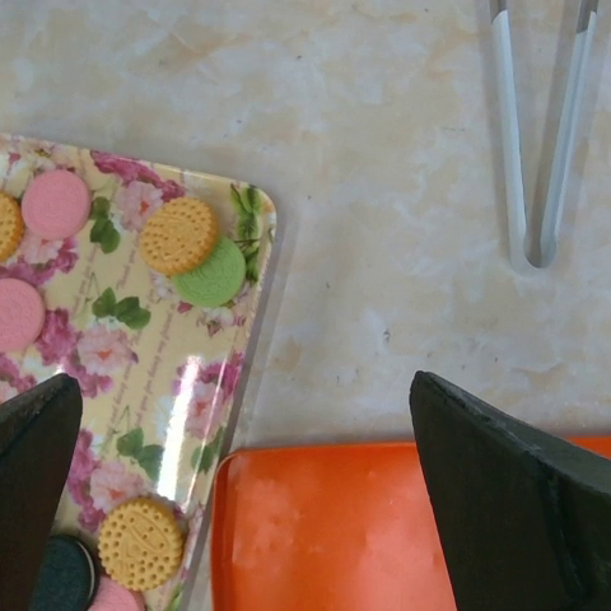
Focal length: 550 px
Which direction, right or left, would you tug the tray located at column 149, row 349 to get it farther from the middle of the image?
left

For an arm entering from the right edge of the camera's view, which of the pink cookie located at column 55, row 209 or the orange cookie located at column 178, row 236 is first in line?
the orange cookie

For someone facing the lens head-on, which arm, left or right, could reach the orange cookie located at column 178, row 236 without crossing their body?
right

